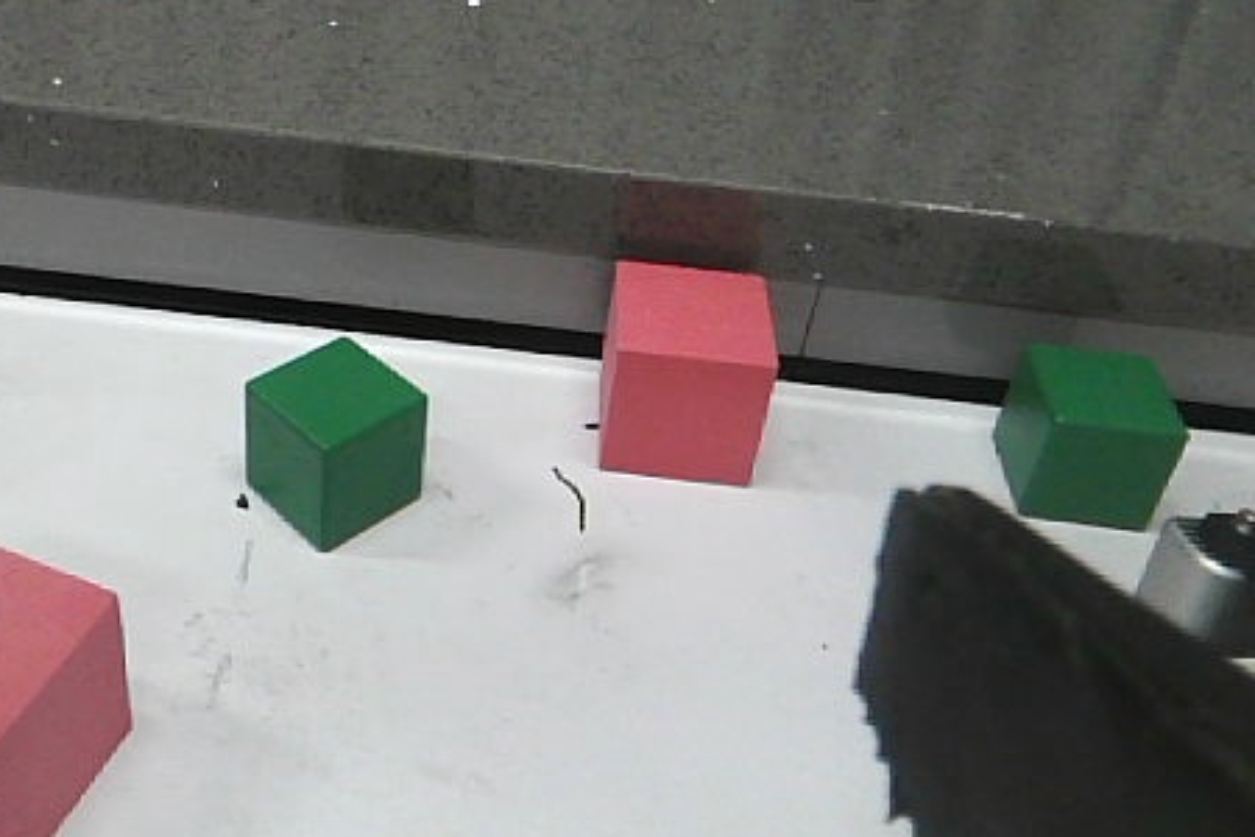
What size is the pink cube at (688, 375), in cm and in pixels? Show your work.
Real size ≈ 8.1 cm
Edge pixels: (677, 478), (700, 273)
Size in the image = √((700 - 677)² + (478 - 273)²) = 206 px
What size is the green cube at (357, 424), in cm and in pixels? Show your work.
Real size ≈ 7.1 cm
Edge pixels: (255, 487), (415, 390)
Size in the image = √((415 - 255)² + (487 - 390)²) = 187 px
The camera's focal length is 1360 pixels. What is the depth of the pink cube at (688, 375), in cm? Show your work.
Depth = focal length · real size / size in the image = 1360 · 8.1 / 206 = 53.5 cm
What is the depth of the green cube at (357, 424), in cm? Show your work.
Depth = focal length · real size / size in the image = 1360 · 7.1 / 187 = 51.6 cm
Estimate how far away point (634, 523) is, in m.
0.516
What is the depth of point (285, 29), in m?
0.637
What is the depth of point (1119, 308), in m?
0.552
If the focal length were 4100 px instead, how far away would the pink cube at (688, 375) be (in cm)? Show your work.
Depth = focal length · real size / size in the image = 4100 · 8.1 / 206 = 161.2 cm
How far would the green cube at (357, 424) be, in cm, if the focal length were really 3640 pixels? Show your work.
Depth = focal length · real size / size in the image = 3640 · 7.1 / 187 = 138.2 cm
